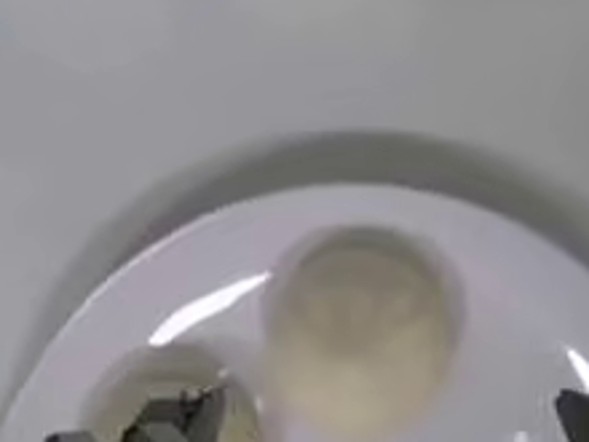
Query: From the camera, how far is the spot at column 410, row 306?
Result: 38.4 centimetres
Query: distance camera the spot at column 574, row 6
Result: 38.7 centimetres
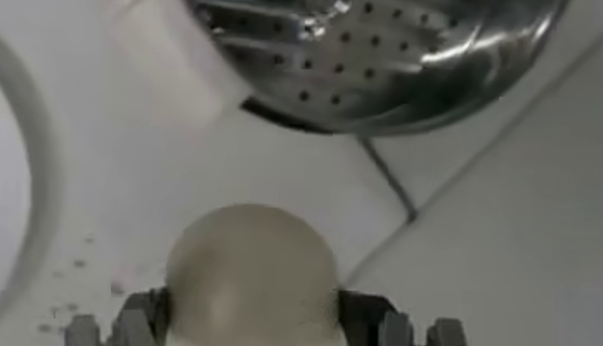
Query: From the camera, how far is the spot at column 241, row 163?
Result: 54.7 centimetres
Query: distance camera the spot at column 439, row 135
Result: 63.9 centimetres
